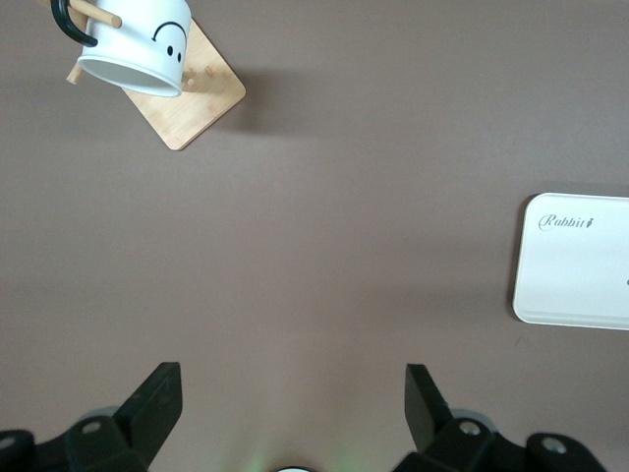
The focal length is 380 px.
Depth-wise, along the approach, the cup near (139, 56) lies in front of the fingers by 198 mm.
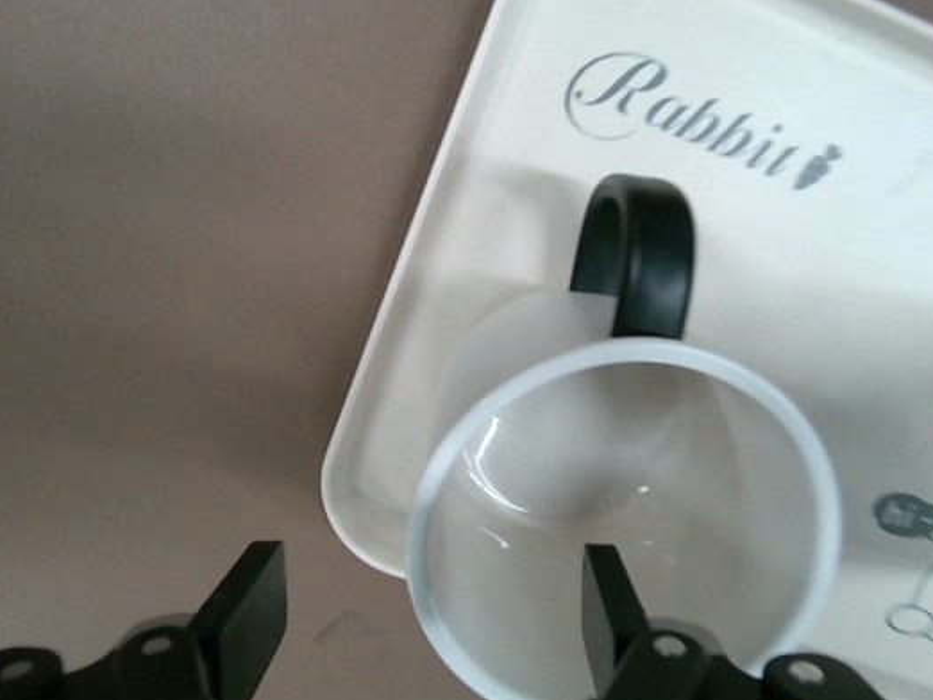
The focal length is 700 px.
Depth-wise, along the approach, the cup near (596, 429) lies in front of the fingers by 70 mm.
